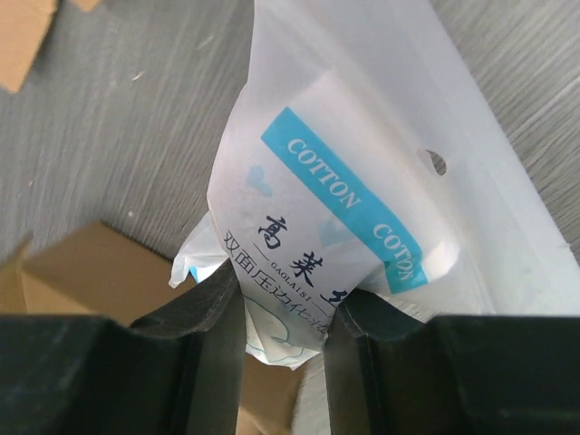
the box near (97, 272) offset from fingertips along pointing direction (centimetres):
3.6
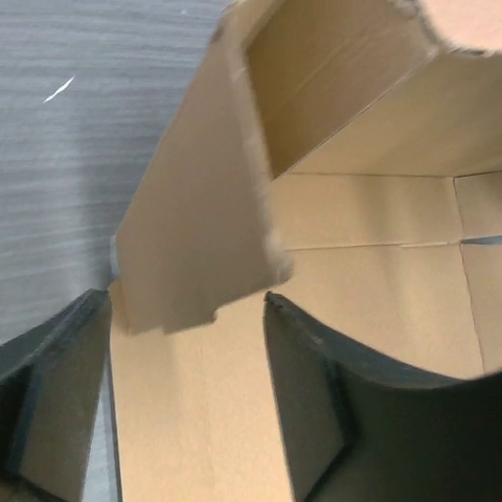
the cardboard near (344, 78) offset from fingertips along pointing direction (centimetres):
2.9
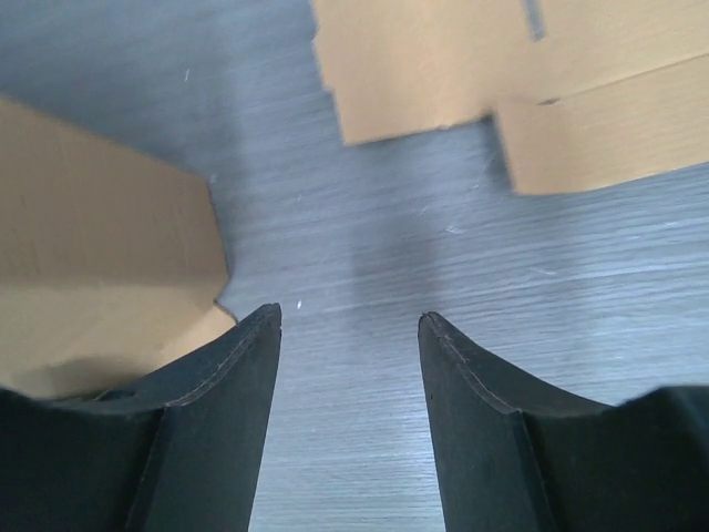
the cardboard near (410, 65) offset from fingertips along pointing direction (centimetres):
13.4
